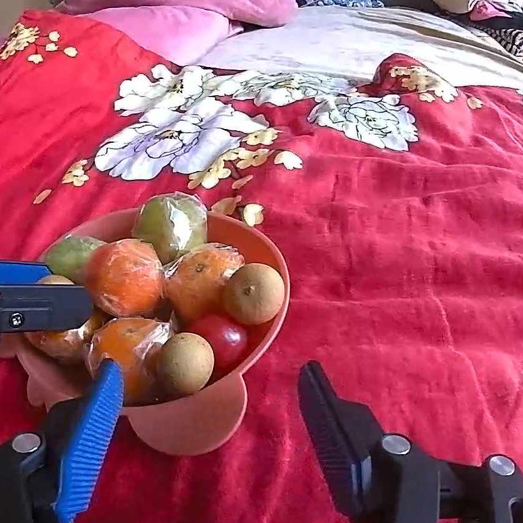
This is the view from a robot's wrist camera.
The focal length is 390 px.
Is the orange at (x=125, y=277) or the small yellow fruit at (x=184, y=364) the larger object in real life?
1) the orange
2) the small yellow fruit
1

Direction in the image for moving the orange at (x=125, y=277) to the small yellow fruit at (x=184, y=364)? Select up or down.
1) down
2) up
1

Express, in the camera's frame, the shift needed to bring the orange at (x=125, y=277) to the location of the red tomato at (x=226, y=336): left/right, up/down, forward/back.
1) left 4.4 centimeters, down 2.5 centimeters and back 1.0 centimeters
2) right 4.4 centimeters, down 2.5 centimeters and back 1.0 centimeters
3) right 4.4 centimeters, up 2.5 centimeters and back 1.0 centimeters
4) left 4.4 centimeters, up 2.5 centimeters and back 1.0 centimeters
2

